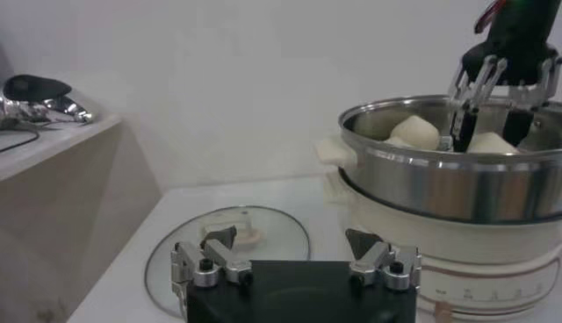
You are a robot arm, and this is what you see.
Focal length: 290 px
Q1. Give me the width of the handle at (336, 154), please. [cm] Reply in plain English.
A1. Approximately 4.3 centimeters.

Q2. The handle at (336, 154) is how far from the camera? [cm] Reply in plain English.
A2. 36.1 centimeters, roughly.

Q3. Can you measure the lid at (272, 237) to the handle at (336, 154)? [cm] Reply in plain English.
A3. Around 23.6 centimeters.

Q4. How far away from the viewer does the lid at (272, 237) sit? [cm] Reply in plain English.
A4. Approximately 52.5 centimeters.

